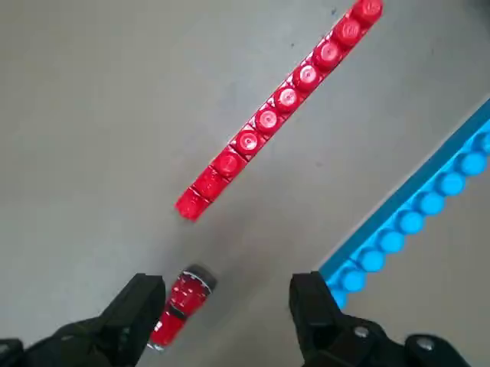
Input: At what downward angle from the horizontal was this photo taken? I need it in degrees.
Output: about 82 deg
